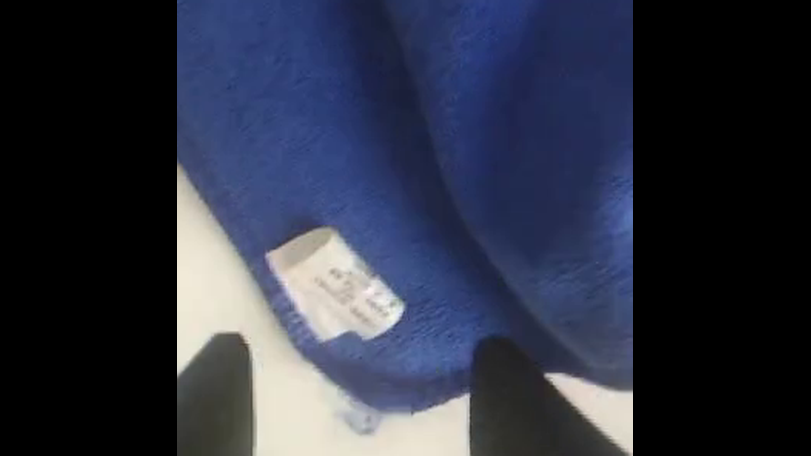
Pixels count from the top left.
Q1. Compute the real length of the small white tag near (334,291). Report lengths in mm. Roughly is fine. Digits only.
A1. 28

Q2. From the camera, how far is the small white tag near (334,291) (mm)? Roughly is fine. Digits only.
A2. 164

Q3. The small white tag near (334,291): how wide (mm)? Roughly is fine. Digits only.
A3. 19

